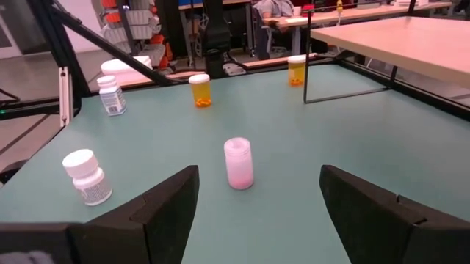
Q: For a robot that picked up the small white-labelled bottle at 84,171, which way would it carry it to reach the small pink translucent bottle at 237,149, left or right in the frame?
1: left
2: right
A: 2
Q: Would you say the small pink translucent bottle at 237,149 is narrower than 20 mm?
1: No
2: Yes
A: 1
